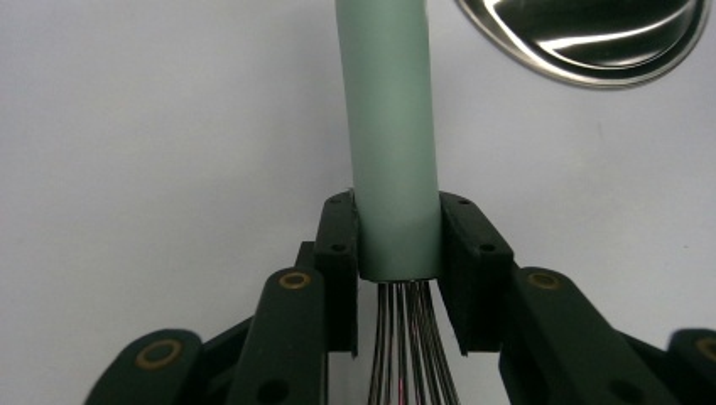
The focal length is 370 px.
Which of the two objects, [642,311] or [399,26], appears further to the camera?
[642,311]

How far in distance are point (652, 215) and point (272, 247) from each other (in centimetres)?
16.1

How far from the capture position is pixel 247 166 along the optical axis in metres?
0.13

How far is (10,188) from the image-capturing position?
0.12 m

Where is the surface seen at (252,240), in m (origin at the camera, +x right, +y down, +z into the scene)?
(-0.038, 0.013, 0.130)

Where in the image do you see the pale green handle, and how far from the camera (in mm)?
(389, 127), 83 mm

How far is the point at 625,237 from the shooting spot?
0.15 metres

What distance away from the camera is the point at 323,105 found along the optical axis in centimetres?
14.3

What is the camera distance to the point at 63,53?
0.13 metres

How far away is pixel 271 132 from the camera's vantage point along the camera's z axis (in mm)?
138

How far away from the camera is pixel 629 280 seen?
15.0 cm

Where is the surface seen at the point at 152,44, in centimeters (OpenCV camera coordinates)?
(-7.7, -6.0, 13.7)

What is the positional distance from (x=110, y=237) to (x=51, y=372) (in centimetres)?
4.4

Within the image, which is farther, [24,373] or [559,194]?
[559,194]

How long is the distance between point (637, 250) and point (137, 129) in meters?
0.20

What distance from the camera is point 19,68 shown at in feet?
0.42

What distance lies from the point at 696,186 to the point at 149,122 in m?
0.23
